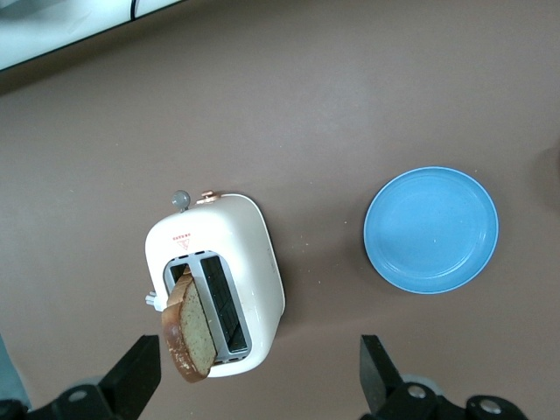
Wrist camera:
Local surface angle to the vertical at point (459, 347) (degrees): 90 deg
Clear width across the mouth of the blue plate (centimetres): 19 cm
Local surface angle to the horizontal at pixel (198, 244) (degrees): 5 deg
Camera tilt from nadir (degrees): 12 deg
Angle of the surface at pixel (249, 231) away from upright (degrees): 1 deg
